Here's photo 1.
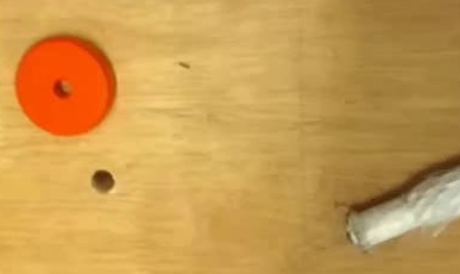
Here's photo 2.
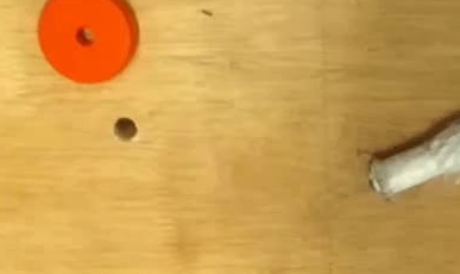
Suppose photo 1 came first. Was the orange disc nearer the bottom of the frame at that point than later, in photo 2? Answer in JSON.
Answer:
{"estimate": "yes"}
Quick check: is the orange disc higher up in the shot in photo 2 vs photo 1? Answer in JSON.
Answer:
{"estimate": "yes"}
